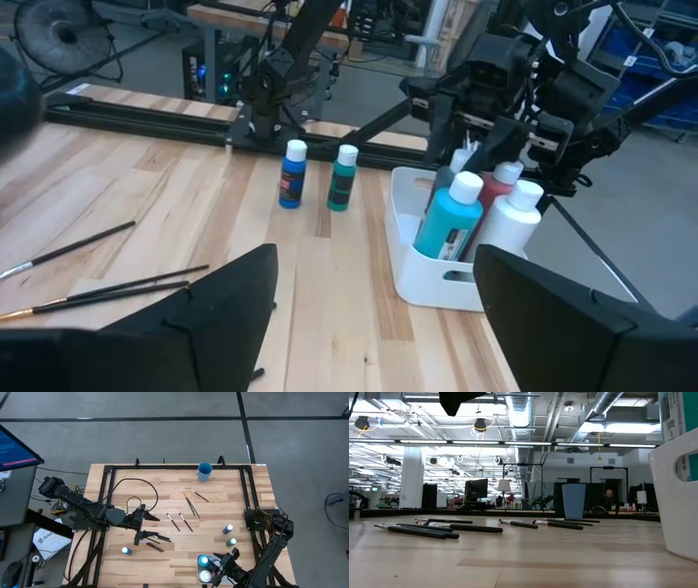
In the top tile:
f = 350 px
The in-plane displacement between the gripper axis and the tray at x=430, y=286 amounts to 77mm to the right and 169mm down.
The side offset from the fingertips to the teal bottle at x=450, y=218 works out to 86mm to the right.
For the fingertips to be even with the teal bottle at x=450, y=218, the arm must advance 224mm.
